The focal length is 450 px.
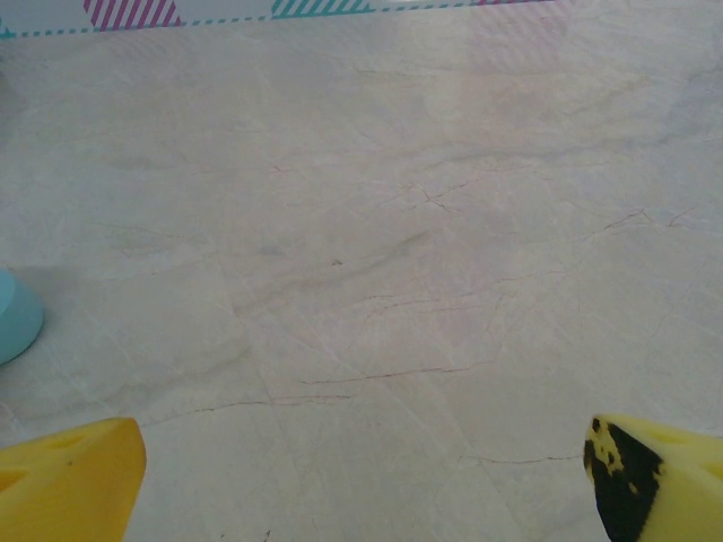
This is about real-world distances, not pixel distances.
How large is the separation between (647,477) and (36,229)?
281 mm

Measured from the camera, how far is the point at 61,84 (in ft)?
1.11

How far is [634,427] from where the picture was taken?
81 millimetres

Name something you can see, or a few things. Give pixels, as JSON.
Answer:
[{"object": "wall", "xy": [339, 10]}]

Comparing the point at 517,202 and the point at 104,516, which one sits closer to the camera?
the point at 104,516

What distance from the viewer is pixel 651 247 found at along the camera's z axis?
0.19 meters

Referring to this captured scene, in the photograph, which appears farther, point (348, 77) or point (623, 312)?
point (348, 77)

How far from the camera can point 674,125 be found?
0.796 ft

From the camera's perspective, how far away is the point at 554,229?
205 mm

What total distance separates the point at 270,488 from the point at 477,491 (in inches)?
2.68

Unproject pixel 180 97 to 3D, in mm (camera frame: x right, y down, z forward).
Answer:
(-123, -122, 308)

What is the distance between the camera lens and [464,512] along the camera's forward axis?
0.14m

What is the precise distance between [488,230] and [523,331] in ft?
0.18

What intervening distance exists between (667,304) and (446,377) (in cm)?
9.5

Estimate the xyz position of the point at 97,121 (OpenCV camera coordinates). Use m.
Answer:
(-0.175, -0.103, 0.299)

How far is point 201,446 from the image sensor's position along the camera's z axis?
0.16 metres

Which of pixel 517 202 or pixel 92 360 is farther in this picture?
pixel 517 202

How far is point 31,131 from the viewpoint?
0.30m
